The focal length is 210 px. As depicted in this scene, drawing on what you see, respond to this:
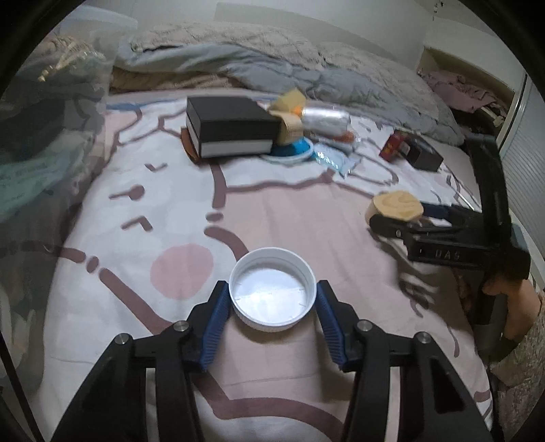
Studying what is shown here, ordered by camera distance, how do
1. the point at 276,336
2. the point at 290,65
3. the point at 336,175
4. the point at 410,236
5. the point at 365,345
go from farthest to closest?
the point at 290,65 → the point at 336,175 → the point at 410,236 → the point at 276,336 → the point at 365,345

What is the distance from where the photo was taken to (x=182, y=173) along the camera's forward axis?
0.204m

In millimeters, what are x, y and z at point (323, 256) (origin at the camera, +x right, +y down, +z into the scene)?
(40, 18, 156)

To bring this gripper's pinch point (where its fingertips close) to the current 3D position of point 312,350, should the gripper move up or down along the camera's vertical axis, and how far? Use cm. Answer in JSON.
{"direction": "down", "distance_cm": 3.4}

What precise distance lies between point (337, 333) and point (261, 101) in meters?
0.410

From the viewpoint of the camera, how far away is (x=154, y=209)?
0.538 feet

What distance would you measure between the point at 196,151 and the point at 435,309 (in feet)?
0.975

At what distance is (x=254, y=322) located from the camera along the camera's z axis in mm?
97

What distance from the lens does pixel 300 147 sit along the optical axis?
0.256m

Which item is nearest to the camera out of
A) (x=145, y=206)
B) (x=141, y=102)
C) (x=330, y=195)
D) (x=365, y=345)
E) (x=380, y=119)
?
(x=365, y=345)

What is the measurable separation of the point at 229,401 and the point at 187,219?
0.444 feet

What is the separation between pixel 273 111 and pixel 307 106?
0.247ft

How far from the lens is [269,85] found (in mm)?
539

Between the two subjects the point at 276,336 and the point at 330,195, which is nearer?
the point at 276,336

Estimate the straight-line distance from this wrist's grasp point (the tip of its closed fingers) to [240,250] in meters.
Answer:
0.036

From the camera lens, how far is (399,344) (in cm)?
6.3

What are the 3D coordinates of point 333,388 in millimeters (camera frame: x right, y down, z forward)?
(35, 88, 90)

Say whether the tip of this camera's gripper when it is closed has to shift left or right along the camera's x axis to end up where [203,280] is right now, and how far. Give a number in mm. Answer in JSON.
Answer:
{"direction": "left", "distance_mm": 43}

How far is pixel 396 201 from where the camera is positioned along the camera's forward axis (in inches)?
7.82

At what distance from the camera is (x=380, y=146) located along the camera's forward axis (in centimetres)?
36.4

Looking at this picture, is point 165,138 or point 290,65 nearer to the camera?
point 165,138

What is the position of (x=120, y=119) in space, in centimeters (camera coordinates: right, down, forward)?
(-27.4, -20.8, 26.5)

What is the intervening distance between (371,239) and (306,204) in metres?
0.071

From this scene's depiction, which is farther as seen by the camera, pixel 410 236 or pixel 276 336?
pixel 410 236

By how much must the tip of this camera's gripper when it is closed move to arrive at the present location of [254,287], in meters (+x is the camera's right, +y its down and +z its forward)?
(-0.009, -0.003, -0.012)

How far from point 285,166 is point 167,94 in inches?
19.46

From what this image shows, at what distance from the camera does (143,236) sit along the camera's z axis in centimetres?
14.3
